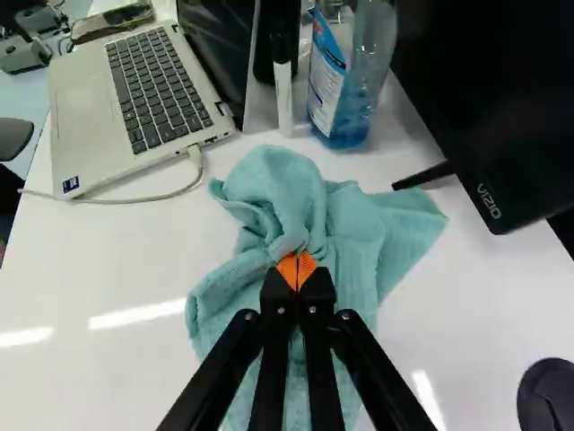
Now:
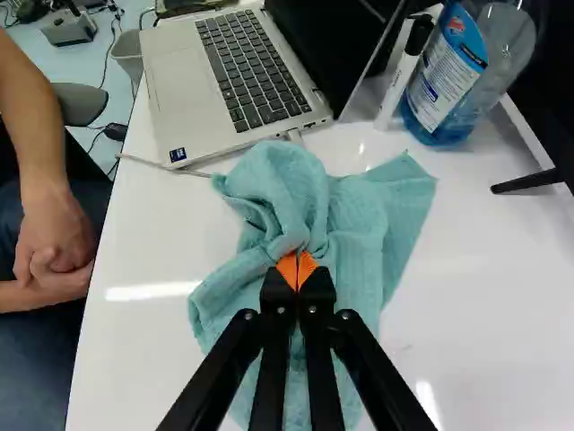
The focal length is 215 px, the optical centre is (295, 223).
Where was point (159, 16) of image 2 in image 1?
[73, 43]
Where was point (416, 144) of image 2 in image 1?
[323, 148]
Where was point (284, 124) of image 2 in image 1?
[184, 141]
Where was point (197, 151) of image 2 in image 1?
[90, 178]
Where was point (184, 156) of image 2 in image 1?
[77, 185]
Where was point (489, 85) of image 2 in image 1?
[361, 86]
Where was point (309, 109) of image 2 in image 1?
[211, 123]
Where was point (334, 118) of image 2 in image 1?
[237, 130]
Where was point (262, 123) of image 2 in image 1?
[161, 142]
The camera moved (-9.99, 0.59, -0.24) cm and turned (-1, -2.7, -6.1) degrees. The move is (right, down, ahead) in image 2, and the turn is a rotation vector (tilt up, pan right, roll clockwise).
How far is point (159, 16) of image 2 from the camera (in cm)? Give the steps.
Match in image 1: (73, 43)
Lens distortion: too large to triangulate
Estimated depth ≈ 38.2 cm
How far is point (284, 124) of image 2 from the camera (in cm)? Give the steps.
Match in image 1: (184, 141)
Lens distortion: small
Corrected for the turn = (184, 141) rotated by (1, 2.7, 6.1) degrees = (205, 128)
Shift in x = 205 - 284 = -79 px
Pixels from centre = 205 - 295 = -90 px
Depth = (focal length * move right - pixels from centre * move ahead) / shift = (215 * (-9.99) - (-90) * (-0.24)) / (-79) = (-2147.85 - 21.6) / (-79) = -2169.45 / (-79) = 27.5 cm
